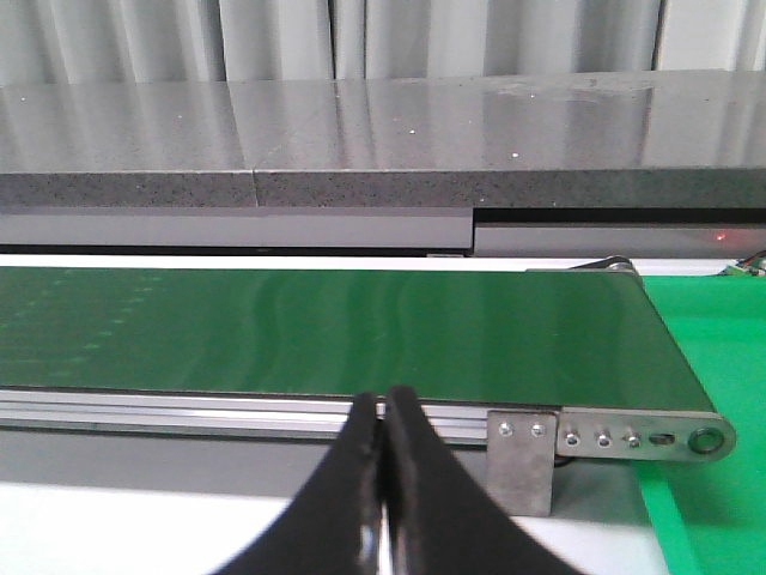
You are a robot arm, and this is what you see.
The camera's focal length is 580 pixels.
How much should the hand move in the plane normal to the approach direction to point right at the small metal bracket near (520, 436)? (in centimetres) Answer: 7 cm to the right; 11 cm down
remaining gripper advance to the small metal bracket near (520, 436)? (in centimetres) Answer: 15 cm
